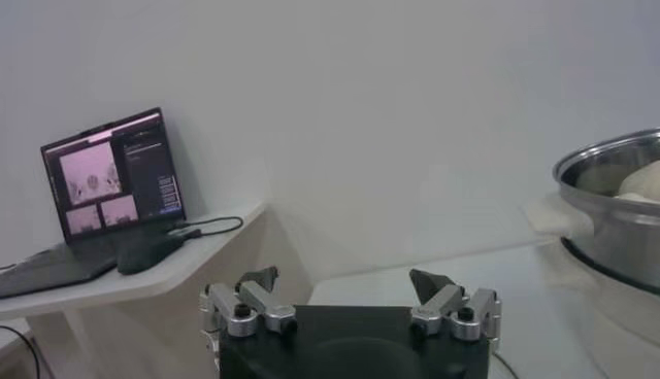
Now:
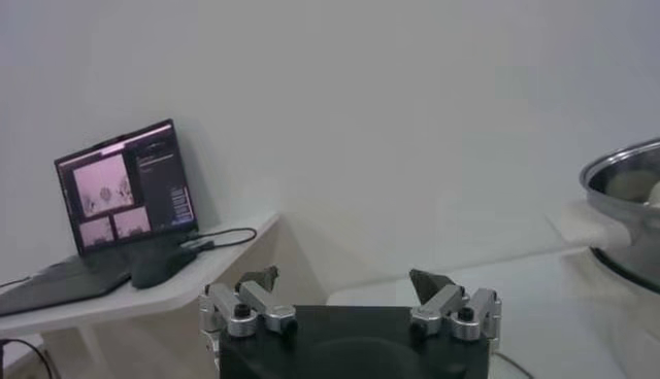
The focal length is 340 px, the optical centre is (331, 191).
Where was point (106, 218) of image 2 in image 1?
[93, 206]
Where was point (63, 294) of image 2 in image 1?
[48, 279]
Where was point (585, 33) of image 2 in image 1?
[568, 30]
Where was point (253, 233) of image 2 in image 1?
[239, 222]
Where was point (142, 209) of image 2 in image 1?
[130, 197]
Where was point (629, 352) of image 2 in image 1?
[592, 337]
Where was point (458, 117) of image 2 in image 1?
[443, 111]
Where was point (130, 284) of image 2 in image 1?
[116, 271]
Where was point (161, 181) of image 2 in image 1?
[149, 170]
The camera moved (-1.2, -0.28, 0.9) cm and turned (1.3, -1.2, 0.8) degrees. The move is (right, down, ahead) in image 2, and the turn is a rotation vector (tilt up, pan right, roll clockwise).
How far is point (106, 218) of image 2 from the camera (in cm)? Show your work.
Same point in image 1: (93, 206)
Lens distortion: small
Corrected for the turn = (93, 206) rotated by (-1.3, 1.2, -0.8) degrees = (103, 217)
Disparity in x = 103 - 106 = -3 px, too small to triangulate
Estimated depth ≈ 79.8 cm
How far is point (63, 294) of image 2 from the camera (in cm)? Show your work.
Same point in image 1: (48, 279)
Lens distortion: small
Corrected for the turn = (48, 279) rotated by (-1.3, 1.2, -0.8) degrees = (59, 290)
Disparity in x = 59 - 63 = -4 px, too small to triangulate
Estimated depth ≈ 54.3 cm
